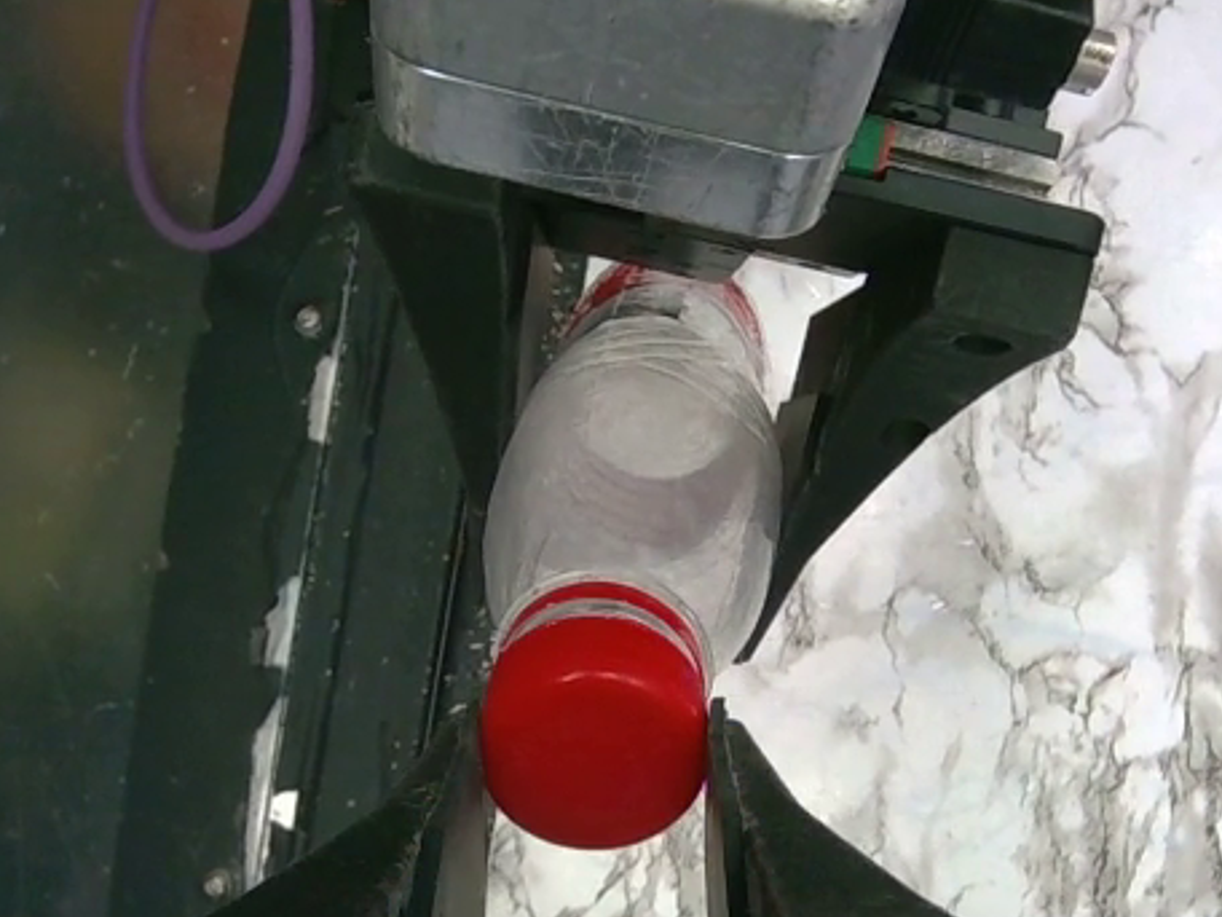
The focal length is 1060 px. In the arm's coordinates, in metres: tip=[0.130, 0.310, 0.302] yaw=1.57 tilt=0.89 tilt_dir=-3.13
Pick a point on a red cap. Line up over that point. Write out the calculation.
Red cap: at (593, 706)
Spot straight below the gripper: (601, 742)
Offset right in the image ≈ 0.000 m
Offset up in the image ≈ 0.007 m
Image right, in the arm's axes = (cos(yaw), sin(yaw)) = (cos(1.57), sin(1.57)) = (0.001, 1.000)
Image up, in the arm's axes = (-sin(yaw), cos(yaw)) = (-1.000, 0.001)
Move = offset right × image right + offset up × image up = 0.000 × (0.001, 1.000) + 0.007 × (-1.000, 0.001) = (-0.007, 0.000) m
Goal = tip + move = (0.130, 0.310) + (-0.007, 0.000) = (0.123, 0.310) m
Distance to move = √((-0.007)² + 0.000²) = 0.007 m
Lined up to begin with (within 0.02 m)? 0.007 < 0.02, so yes
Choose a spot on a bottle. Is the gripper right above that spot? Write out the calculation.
Bottle: at (633, 505)
Spot straight below the gripper: (601, 742)
Offset right in the image ≈ 0.004 m
Offset up in the image ≈ 0.036 m
Image right, in the arm's axes = (cos(yaw), sin(yaw)) = (cos(1.57), sin(1.57)) = (0.001, 1.000)
Image up, in the arm's axes = (-sin(yaw), cos(yaw)) = (-1.000, 0.001)
Move = offset right × image right + offset up × image up = 0.004 × (0.001, 1.000) + 0.036 × (-1.000, 0.001) = (-0.036, 0.004) m
Goal = tip + move = (0.130, 0.310) + (-0.036, 0.004) = (0.094, 0.314) m
Distance to move = √((-0.036)² + 0.004²) = 0.036 m
Lined up (within 0.02 m)? 0.036 ≥ 0.02, so no
